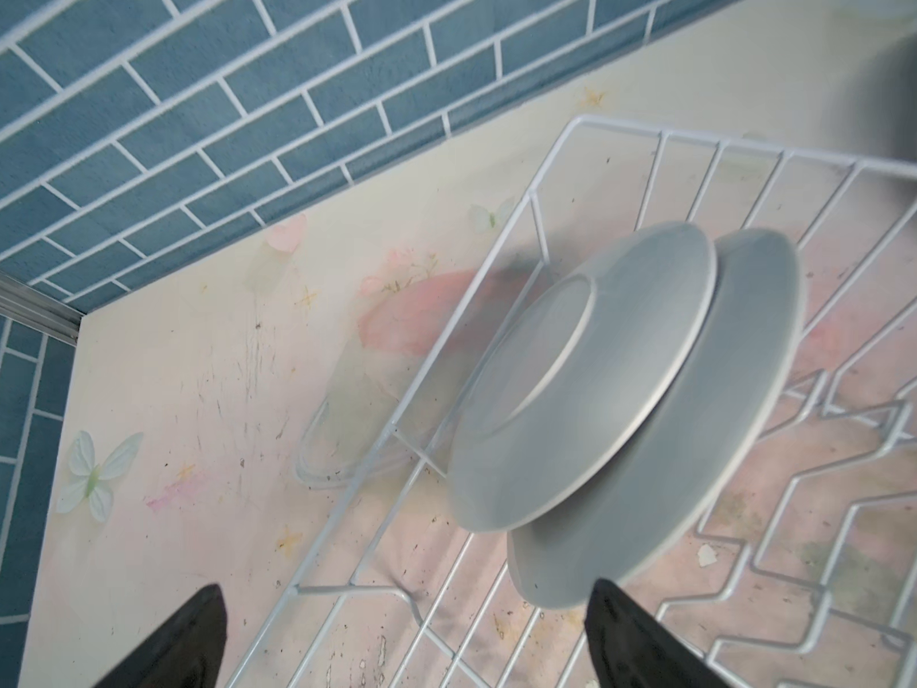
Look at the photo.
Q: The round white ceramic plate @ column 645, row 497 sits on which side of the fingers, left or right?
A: right
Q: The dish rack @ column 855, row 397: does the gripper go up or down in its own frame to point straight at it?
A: down
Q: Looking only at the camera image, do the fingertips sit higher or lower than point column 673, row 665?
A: higher
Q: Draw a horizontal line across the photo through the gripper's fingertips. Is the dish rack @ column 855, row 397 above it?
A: yes
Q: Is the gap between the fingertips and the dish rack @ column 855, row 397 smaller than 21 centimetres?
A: no
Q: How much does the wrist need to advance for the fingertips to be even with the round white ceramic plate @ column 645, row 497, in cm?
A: 2.9
